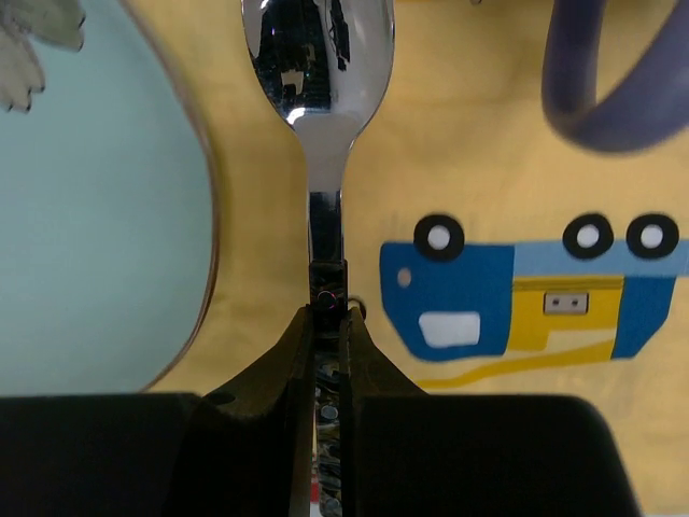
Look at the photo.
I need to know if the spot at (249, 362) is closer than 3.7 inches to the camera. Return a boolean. False
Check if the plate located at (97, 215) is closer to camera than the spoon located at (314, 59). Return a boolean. False
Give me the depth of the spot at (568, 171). 5.8 inches
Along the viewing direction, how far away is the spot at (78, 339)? 7.1 inches
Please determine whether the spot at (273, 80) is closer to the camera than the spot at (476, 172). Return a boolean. True
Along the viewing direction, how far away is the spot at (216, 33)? 5.5 inches
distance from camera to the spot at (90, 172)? 6.1 inches
